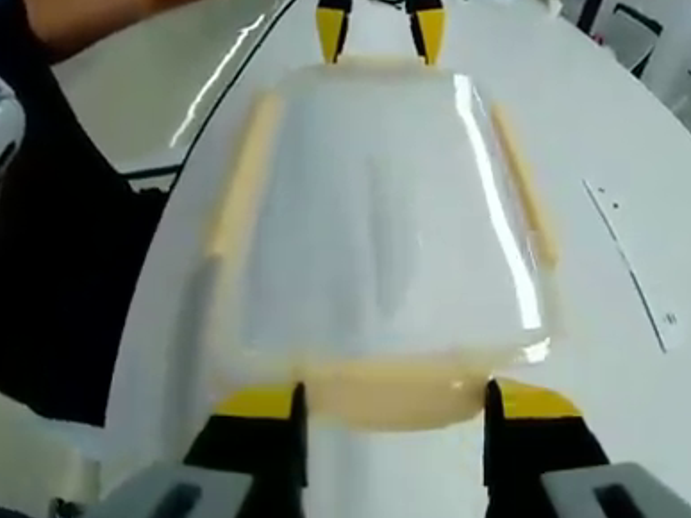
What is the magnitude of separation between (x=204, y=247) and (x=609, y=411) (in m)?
0.43

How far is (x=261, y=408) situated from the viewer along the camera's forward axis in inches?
3.66

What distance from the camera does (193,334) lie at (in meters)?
0.31

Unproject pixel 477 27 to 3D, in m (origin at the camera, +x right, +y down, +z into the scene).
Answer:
(0.367, -0.664, 0.886)

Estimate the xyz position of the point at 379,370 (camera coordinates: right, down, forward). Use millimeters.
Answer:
(11, 38, 122)

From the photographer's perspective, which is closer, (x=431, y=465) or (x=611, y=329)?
(x=431, y=465)

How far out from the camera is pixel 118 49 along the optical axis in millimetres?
2453

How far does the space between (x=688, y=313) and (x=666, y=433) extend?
188mm

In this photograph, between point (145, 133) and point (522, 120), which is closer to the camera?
point (522, 120)

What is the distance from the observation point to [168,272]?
13.67 inches

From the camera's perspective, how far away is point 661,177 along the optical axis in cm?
52.2

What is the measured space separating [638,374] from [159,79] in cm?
274.8

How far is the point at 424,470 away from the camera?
0.25m

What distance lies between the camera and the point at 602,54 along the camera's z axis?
978 millimetres

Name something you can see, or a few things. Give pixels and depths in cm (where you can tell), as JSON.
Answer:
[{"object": "strip", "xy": [634, 261], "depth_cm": 39.1}, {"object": "lid", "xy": [382, 234]}]

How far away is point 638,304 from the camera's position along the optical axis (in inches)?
13.81

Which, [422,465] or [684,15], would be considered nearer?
[422,465]

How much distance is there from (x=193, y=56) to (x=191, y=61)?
0.304ft
